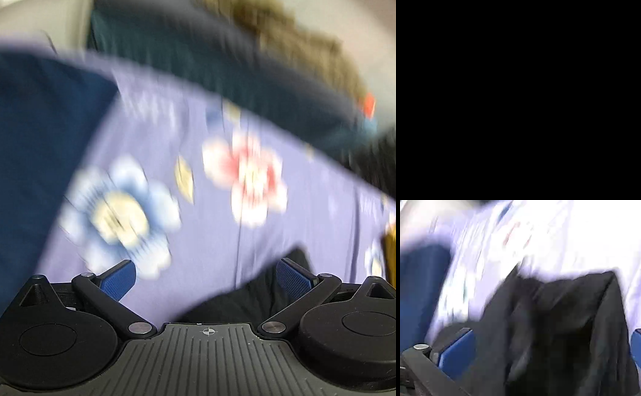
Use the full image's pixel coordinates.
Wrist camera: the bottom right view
1. how far is it point column 453, row 319 to point column 454, row 242
[inches]
That's roughly 10.3 in.
2. I need the actual distance from point column 417, row 326 to point column 467, row 278, not the on-screen one. [inches]
My estimate is 7.0 in.
3. distance from camera to point column 624, row 253 in inches?
Approximately 15.9 in.
